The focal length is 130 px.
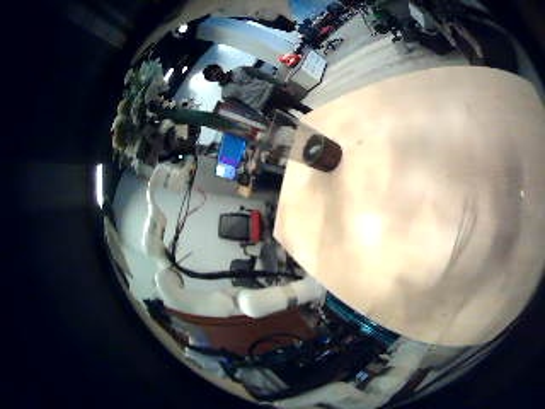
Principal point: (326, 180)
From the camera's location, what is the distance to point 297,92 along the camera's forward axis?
245.8 cm

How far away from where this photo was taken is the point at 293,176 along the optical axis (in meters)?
0.648

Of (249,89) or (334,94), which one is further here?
(334,94)

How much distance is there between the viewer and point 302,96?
8.371ft

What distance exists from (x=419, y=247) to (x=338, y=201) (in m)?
0.263

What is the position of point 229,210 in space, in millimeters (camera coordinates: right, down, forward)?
(-1775, 550, 1925)

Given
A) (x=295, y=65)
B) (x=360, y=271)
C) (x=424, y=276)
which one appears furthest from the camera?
(x=295, y=65)

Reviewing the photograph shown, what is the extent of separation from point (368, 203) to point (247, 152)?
155.5 centimetres

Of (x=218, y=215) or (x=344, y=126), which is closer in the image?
(x=344, y=126)

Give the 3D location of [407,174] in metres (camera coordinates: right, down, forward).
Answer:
(0.190, -0.013, 0.269)

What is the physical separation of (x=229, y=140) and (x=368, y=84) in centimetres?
200.5

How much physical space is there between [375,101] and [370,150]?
0.185 meters

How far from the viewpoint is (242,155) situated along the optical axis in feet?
5.574

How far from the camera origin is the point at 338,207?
1.316 feet

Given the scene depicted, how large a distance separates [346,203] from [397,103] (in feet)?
1.126

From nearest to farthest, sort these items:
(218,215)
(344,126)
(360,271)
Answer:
(360,271) → (344,126) → (218,215)

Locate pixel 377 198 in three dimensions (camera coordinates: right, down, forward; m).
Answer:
(0.130, 0.047, 0.314)

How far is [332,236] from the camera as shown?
389 mm

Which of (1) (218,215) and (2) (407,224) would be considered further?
(1) (218,215)

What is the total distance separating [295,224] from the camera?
0.552 meters

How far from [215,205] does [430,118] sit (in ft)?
9.129

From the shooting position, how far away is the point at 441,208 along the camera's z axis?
20.0cm

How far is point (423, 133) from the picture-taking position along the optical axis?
253 mm
